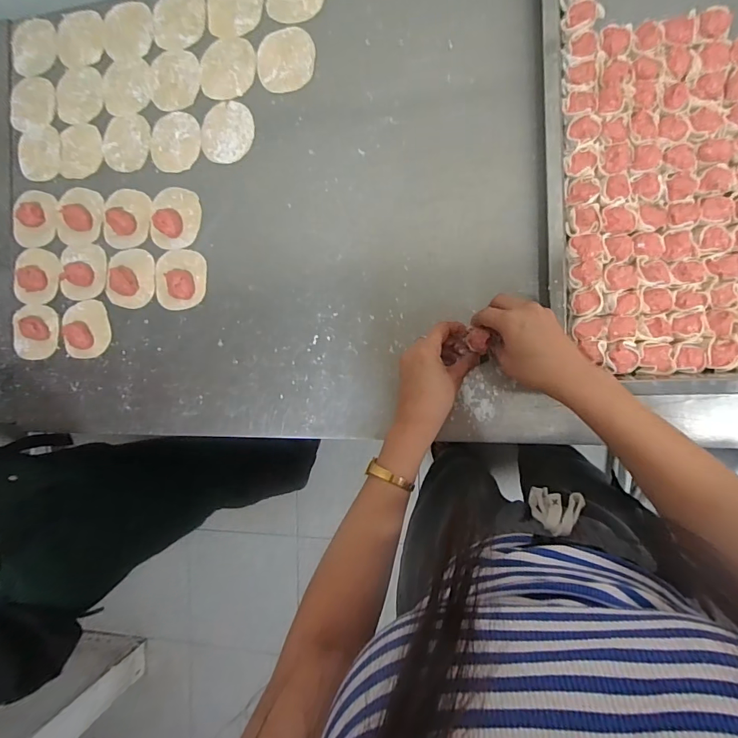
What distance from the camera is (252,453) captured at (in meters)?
1.012

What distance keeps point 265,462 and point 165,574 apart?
76.2 centimetres

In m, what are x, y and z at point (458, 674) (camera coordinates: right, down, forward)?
(0.041, 0.141, 0.198)

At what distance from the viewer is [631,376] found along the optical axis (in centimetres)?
44.1

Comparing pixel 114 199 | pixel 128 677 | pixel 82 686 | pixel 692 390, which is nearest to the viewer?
pixel 692 390

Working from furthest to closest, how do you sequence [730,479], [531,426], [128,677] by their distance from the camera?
[128,677] → [531,426] → [730,479]

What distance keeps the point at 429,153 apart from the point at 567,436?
0.359 metres

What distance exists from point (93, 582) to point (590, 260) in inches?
32.29

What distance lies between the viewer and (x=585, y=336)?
0.438 metres

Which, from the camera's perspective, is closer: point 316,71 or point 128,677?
point 316,71

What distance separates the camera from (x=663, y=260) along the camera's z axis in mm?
427

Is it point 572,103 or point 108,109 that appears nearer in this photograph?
point 572,103

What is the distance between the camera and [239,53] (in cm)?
54.9

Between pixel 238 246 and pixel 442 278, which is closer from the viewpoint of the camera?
pixel 442 278

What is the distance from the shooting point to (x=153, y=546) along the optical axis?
2.527ft

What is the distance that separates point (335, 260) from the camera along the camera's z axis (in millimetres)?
525

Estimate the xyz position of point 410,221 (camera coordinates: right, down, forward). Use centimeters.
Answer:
(4.9, -17.4, 50.8)

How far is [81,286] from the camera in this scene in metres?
0.590

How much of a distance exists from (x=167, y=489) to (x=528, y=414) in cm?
67.9

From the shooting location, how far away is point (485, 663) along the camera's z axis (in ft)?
0.662

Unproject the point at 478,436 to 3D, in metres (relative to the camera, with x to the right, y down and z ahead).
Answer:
(0.126, 0.077, 0.496)

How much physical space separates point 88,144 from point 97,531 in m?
0.580

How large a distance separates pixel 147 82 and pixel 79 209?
19.3 centimetres
